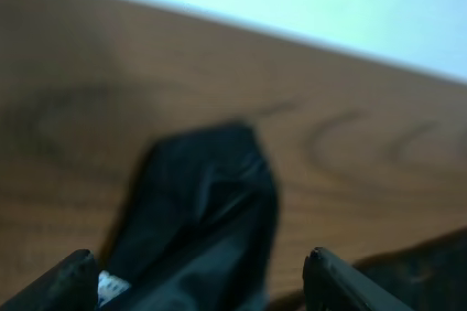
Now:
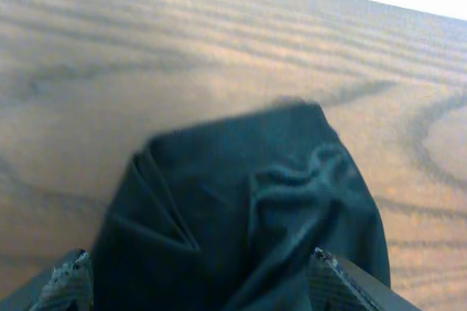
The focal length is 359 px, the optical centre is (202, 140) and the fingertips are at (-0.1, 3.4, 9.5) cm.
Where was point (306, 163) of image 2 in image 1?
[240, 163]
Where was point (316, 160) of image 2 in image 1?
[247, 161]
